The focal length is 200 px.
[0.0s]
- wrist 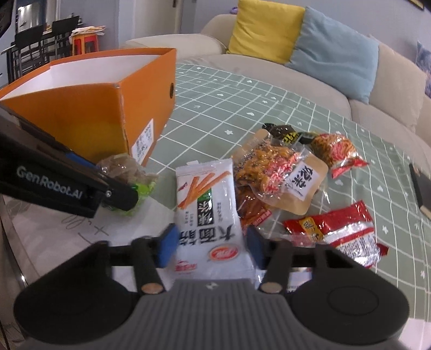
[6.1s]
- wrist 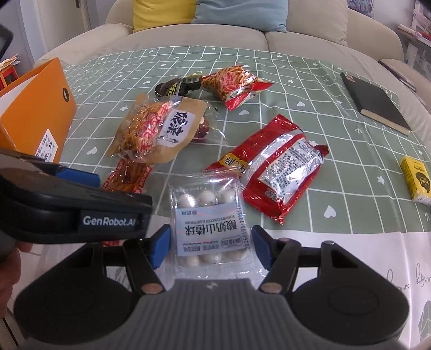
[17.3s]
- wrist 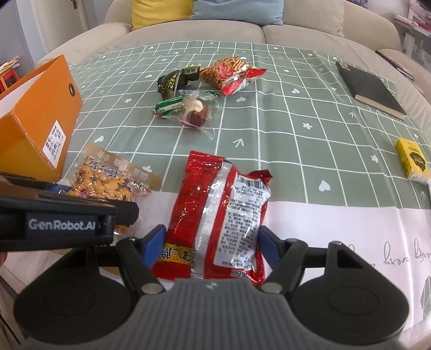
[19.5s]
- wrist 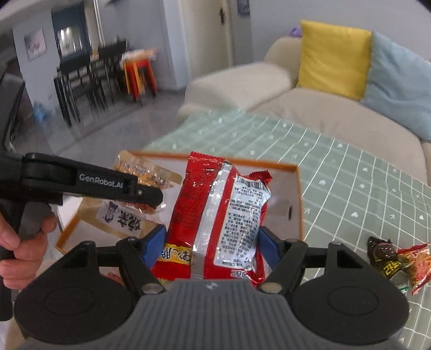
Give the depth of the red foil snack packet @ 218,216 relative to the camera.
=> The red foil snack packet @ 218,216 appears at a camera distance of 13.2 centimetres.
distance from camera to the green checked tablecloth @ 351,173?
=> From where the picture was taken, the green checked tablecloth @ 351,173 is about 41.9 centimetres away.
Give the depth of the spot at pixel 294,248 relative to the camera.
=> Seen from the camera, the spot at pixel 294,248 lies at a depth of 8.5 centimetres.
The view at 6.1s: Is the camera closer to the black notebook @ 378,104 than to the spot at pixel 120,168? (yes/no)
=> no
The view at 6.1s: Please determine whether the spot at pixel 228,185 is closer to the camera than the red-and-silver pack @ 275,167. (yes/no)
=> yes
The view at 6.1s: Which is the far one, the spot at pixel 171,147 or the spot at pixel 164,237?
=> Looking at the spot at pixel 171,147 and the spot at pixel 164,237, the one further back is the spot at pixel 171,147.
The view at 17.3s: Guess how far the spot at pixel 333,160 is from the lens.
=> The image puts the spot at pixel 333,160 at a depth of 21.1 centimetres.
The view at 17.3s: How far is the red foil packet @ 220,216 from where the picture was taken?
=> The red foil packet @ 220,216 is at a depth of 13.1 centimetres.
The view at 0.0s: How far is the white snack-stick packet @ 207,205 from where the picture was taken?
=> The depth of the white snack-stick packet @ 207,205 is 15.6 centimetres.
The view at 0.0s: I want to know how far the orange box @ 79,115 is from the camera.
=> The estimated depth of the orange box @ 79,115 from the camera is 14.7 centimetres.
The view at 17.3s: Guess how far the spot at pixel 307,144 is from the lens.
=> Seen from the camera, the spot at pixel 307,144 lies at a depth of 22.6 centimetres.
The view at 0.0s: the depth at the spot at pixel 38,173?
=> The distance between the lens and the spot at pixel 38,173 is 6.3 centimetres.
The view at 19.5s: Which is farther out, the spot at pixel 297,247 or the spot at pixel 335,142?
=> In terms of distance to the camera, between the spot at pixel 297,247 and the spot at pixel 335,142 the larger belongs to the spot at pixel 335,142.
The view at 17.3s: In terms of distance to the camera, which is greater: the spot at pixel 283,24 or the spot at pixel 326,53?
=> Depth comparison of the spot at pixel 283,24 and the spot at pixel 326,53: the farther is the spot at pixel 283,24.
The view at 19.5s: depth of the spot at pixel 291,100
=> The distance from the camera to the spot at pixel 291,100 comes out to 76.8 centimetres.
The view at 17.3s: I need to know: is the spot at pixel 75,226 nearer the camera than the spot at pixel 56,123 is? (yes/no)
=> yes
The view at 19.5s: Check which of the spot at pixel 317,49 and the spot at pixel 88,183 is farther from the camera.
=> Measured from the camera, the farther of the spot at pixel 317,49 and the spot at pixel 88,183 is the spot at pixel 317,49.
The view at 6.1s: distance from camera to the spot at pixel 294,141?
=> The spot at pixel 294,141 sits 19.6 centimetres from the camera.
